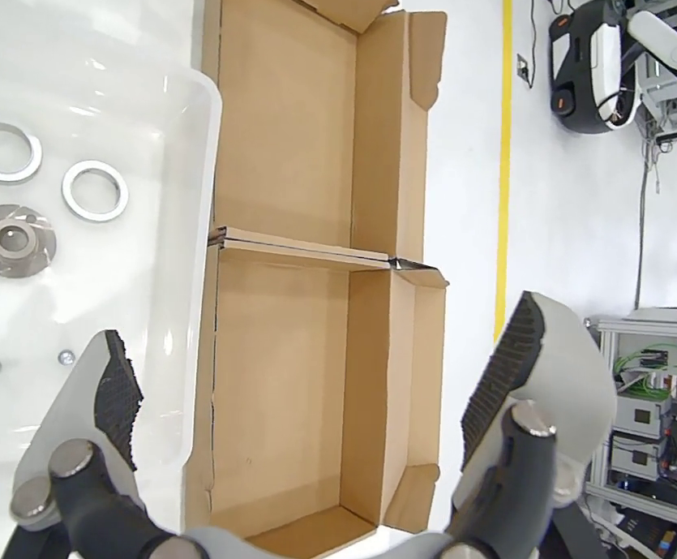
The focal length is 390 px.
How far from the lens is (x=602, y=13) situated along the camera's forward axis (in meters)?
2.152

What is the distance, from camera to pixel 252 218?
421 mm

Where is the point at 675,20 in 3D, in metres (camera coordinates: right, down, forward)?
(2.435, -1.877, 2.791)

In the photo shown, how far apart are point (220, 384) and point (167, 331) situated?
0.078 m

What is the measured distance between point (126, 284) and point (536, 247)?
232.2cm

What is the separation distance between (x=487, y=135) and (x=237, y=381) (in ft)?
6.377

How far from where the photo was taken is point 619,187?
10.026ft

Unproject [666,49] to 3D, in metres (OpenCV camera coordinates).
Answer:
(1.725, -1.213, 2.049)

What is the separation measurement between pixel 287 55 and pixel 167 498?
0.484 m

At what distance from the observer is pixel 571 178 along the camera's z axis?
2.550 metres

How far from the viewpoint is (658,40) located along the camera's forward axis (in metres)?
2.083

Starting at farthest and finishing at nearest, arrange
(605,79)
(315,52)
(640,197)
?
(640,197) → (605,79) → (315,52)

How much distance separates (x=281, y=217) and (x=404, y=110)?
0.673ft

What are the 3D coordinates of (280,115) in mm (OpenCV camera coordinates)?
(-69, -181, 446)

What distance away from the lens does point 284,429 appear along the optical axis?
441 millimetres

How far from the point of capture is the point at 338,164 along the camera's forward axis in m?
0.500

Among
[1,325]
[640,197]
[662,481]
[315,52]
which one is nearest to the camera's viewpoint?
[1,325]

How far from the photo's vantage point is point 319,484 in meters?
0.469

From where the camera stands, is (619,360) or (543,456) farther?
(619,360)

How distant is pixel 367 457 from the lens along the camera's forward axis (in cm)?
46.6

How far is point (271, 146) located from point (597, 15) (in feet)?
8.635

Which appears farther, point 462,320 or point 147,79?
point 462,320
